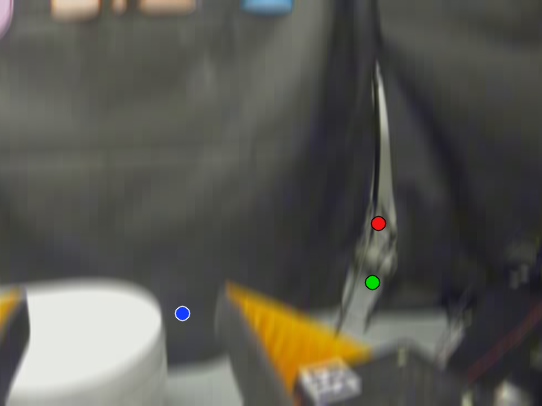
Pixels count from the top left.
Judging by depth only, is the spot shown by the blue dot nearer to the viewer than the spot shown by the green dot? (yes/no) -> Yes
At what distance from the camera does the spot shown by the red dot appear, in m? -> 1.254m
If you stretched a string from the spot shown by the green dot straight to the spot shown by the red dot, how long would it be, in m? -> 0.309m
